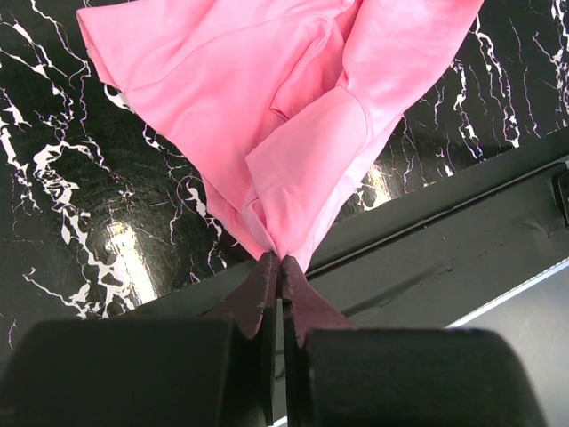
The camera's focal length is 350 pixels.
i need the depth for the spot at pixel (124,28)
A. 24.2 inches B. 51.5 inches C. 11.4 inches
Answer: C
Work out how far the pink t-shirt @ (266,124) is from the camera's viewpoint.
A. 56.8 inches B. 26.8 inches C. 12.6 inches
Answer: C
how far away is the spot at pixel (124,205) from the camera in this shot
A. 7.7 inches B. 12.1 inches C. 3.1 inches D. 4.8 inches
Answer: B
